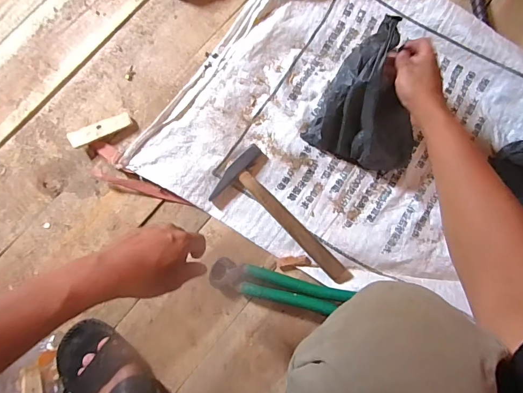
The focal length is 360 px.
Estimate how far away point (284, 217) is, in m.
0.579
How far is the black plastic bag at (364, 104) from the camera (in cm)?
57.2
